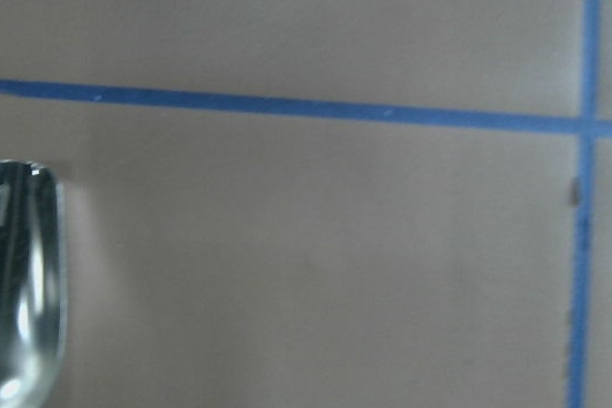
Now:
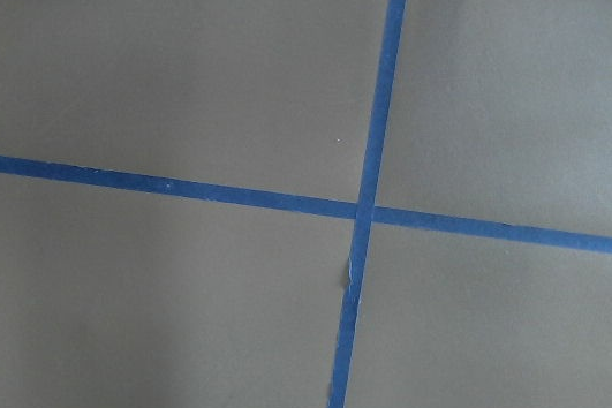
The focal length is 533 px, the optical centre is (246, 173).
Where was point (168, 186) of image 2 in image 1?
[388, 113]
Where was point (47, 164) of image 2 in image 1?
[266, 99]
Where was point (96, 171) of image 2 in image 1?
[314, 103]
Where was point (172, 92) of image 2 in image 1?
[383, 21]
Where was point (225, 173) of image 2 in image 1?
[442, 97]
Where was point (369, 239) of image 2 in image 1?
[595, 154]
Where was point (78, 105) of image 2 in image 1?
[293, 39]
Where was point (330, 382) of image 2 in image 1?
[571, 307]
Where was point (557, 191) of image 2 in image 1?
out of view
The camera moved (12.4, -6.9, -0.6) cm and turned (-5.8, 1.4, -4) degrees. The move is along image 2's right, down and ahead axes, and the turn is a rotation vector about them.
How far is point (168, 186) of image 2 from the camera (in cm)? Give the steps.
Same point in image 1: (388, 113)
Lens distortion: small
Without the rotation = (388, 113) rotated by (5.8, -1.4, 4) degrees = (382, 68)
Disparity in x = 382 - 168 = 214 px
Pixels from centre = 382 - 246 = 136 px
Depth = (focal length × move right - pixels from centre × move ahead) / disparity = (533 × 12.4 - 136 × (-0.6)) / 214 = (6609.2 - (-81.6)) / 214 = 6690.8 / 214 = 31.3 cm
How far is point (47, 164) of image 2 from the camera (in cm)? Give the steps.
Same point in image 1: (266, 99)
Lens distortion: small
Without the rotation = (266, 99) rotated by (5.8, -1.4, 4) degrees = (260, 44)
Disparity in x = 260 - 47 = 213 px
Pixels from centre = 260 - 246 = 14 px
Depth = (focal length × move right - pixels from centre × move ahead) / disparity = (533 × 12.4 - 14 × (-0.6)) / 213 = (6609.2 - (-8.4)) / 213 = 6617.6 / 213 = 31.1 cm
